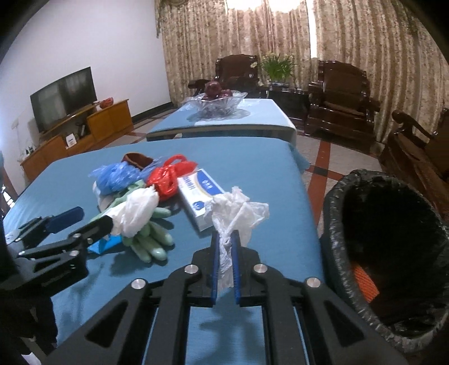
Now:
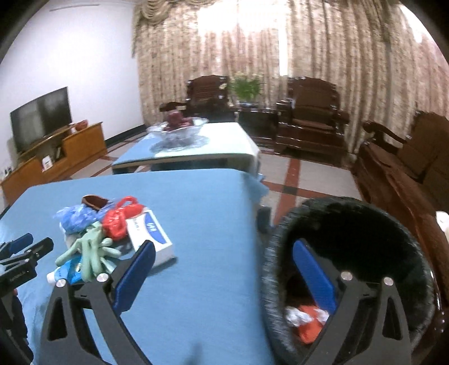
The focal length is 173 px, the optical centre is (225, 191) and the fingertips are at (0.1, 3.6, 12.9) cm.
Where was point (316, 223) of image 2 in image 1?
[363, 194]
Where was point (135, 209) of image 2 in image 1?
[186, 167]
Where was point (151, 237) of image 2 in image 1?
[207, 195]
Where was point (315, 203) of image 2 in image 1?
[364, 174]
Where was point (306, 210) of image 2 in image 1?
[357, 179]
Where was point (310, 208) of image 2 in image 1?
[360, 178]
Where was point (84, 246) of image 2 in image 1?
[127, 204]
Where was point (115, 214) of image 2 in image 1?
[164, 171]
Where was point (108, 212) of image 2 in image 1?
[154, 171]
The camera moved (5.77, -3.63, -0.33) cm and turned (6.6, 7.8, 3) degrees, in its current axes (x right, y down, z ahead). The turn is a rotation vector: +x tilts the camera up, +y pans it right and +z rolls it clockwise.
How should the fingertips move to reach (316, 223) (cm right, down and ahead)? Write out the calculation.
Same point in image 1: (363, 194)
Lens distortion: too large to triangulate
Estimated depth: about 28.7 cm
Right of the camera: about 17.0 cm
Down from the camera: about 6.0 cm
Offset = (right, down, depth) - fingertips = (17.0, 6.0, 28.7) - (0.1, 3.6, 12.9) = (16.9, 2.4, 15.8) cm
If I closed now, would that point be between the fingertips? no
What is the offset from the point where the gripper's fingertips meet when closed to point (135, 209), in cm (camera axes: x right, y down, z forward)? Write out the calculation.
Same point in image 1: (186, 167)
Lens distortion: too large to triangulate
Estimated depth: about 28.3 cm
Right of the camera: about -16.3 cm
Down from the camera: about 3.3 cm
Offset = (right, down, depth) - fingertips = (-16.3, 3.3, 28.3) - (0.1, 3.6, 12.9) = (-16.4, -0.3, 15.4) cm
If I closed now, would that point be between the fingertips? no
